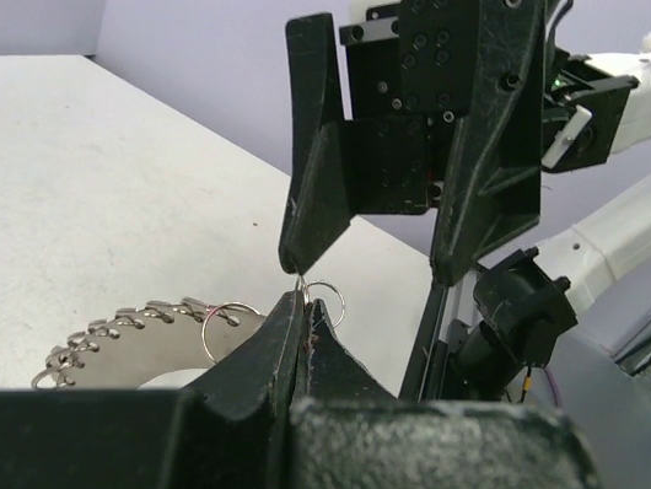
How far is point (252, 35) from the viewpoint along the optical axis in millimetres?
771

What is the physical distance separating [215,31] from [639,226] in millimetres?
672

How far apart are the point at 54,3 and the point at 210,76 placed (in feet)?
0.83

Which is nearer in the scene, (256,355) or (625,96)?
(256,355)

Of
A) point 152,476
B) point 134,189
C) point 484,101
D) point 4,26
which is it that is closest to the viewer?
point 152,476

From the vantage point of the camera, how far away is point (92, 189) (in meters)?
0.52

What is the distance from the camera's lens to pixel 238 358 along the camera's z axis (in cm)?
9.3

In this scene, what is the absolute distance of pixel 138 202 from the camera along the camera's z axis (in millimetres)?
536

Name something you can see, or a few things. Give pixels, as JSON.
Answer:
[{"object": "keyring", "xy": [225, 329]}]

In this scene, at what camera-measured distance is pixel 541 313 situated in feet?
1.44

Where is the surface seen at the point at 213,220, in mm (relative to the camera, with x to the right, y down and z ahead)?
(-133, -28, 572)

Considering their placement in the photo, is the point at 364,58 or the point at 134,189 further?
the point at 134,189

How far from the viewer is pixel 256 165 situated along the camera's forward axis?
29.74 inches

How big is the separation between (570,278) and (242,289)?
1.014ft

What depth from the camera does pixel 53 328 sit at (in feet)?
1.17

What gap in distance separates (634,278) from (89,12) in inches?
38.01

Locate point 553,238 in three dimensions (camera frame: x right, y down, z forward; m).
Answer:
(0.214, -0.005, 0.454)

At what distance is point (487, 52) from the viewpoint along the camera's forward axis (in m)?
0.18
